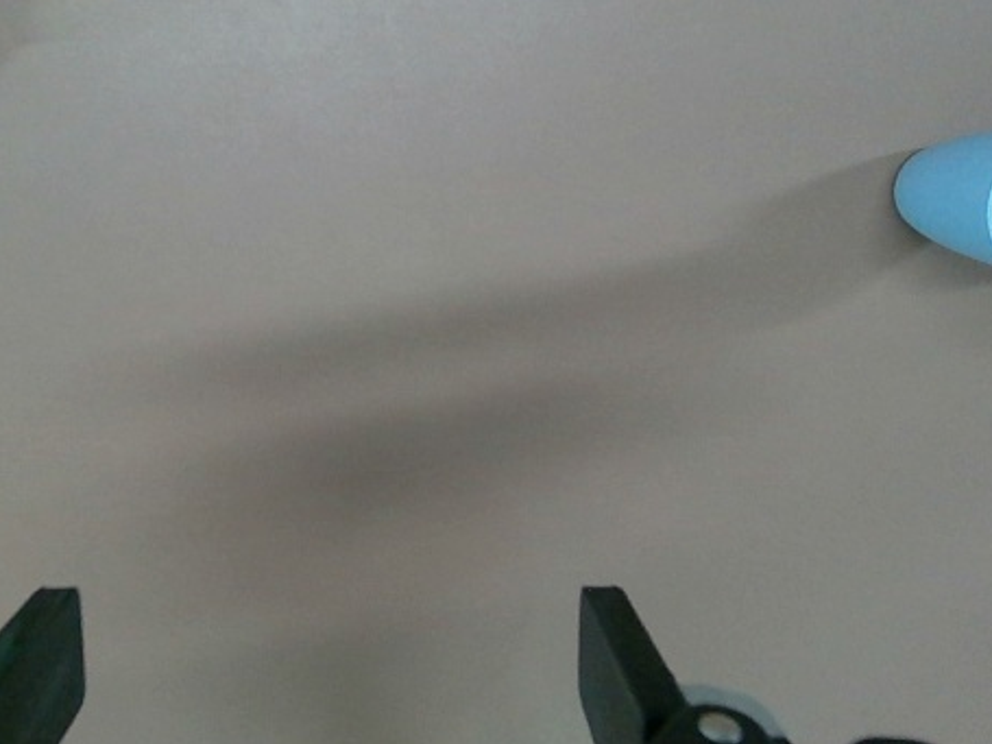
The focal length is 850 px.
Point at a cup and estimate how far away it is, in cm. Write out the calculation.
Pixel: (942, 188)
Opposite edges: (985, 134), (985, 262)
Span in the image = 262 - 134 = 128 px
Actual span ≈ 7.0 cm
Distance = focal length · actual span / span in the image = 850 · 7.0 / 128 = 46.5 cm
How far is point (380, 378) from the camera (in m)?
0.53
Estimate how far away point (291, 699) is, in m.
0.58
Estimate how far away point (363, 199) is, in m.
0.51
